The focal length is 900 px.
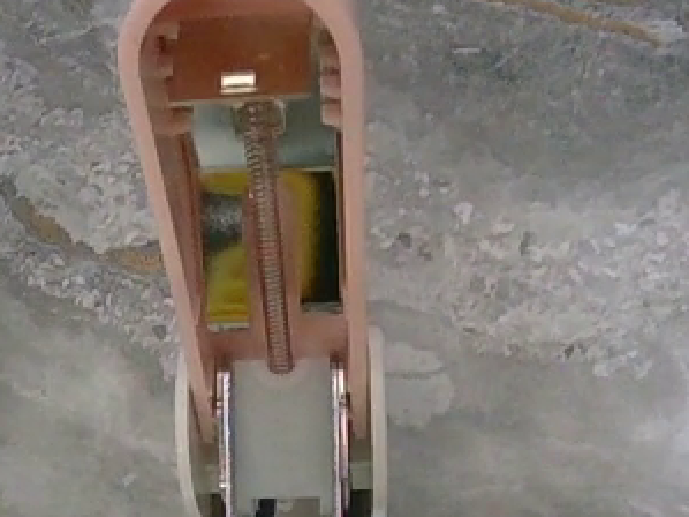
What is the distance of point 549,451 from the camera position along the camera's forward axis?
136mm

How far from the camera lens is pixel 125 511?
0.134 meters

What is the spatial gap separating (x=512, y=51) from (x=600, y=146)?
0.020m

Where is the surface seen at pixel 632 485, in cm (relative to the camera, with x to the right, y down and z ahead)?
(4.3, 3.4, 13.5)

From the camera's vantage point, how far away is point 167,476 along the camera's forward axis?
13.5 cm

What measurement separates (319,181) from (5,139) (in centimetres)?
7.8

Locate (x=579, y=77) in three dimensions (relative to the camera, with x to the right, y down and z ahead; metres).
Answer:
(0.037, -0.028, 0.149)

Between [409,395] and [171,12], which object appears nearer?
[171,12]

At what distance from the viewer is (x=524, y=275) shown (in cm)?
14.2

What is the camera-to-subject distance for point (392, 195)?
0.145m

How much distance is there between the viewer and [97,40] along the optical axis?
150mm

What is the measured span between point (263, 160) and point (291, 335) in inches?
0.86

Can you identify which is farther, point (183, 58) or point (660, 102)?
point (660, 102)

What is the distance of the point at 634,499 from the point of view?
13.4 centimetres

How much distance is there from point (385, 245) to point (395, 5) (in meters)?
0.039

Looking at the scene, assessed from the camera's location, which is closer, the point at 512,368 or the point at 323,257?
the point at 323,257

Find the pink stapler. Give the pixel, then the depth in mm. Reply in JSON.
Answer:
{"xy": [250, 162], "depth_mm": 85}

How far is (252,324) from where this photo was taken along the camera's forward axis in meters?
0.098
